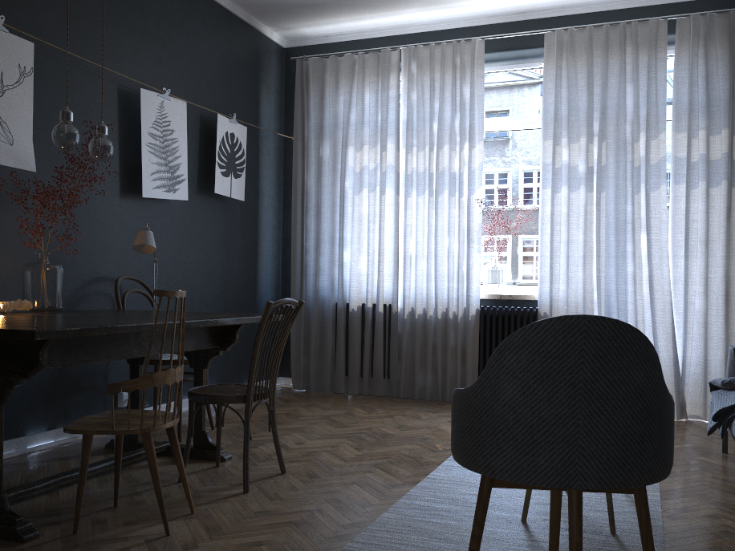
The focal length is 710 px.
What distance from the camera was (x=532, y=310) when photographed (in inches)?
208

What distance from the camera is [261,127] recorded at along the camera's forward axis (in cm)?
567

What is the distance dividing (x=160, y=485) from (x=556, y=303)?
3449mm

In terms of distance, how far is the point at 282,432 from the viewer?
421 centimetres

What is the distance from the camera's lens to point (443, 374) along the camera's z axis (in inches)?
216

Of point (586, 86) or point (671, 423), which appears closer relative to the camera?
point (671, 423)

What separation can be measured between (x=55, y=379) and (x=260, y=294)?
223cm

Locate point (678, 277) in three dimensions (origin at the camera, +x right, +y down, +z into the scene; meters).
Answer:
(2.14, 0.02, 4.89)

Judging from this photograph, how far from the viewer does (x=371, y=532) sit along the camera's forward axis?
98.4 inches

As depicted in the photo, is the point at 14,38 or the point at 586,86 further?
the point at 586,86

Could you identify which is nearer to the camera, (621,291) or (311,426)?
(311,426)

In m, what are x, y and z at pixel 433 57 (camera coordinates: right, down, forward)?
(0.51, -1.69, 5.55)

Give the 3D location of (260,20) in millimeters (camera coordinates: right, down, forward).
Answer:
(-858, -2044, 5756)

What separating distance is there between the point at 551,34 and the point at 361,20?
59.0 inches

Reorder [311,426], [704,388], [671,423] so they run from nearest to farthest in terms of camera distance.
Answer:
[671,423]
[311,426]
[704,388]

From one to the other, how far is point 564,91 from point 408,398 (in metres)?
2.60

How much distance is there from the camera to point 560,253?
204 inches

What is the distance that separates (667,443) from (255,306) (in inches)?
168

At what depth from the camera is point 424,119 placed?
220 inches

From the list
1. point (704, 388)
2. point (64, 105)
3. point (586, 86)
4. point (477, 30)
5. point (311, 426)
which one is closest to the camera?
point (64, 105)

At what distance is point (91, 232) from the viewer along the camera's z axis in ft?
13.4

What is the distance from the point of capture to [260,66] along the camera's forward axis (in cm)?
587

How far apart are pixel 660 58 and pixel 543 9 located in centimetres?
98
